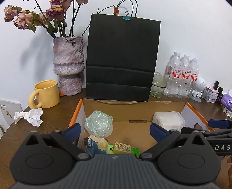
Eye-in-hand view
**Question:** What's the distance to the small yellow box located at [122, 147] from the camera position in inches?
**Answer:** 7.3 in.

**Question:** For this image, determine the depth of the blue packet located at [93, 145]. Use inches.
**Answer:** 7.7 in.

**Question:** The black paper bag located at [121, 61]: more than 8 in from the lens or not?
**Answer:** Yep.

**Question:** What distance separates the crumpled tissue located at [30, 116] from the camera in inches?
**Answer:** 10.1 in.

